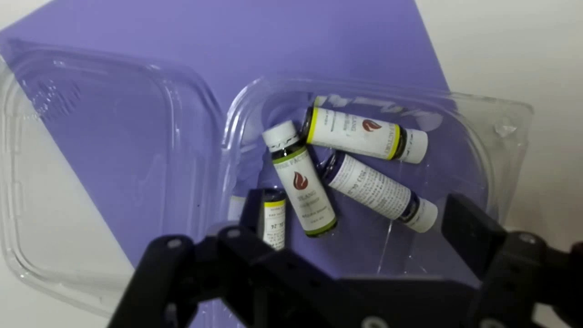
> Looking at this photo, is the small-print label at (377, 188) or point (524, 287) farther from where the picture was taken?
small-print label at (377, 188)
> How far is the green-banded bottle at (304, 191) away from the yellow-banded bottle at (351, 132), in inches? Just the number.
1.9
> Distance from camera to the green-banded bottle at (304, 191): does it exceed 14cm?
yes
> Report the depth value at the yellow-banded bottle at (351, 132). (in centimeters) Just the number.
20.8
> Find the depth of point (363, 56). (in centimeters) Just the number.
22.2
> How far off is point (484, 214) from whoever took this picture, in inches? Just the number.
5.3
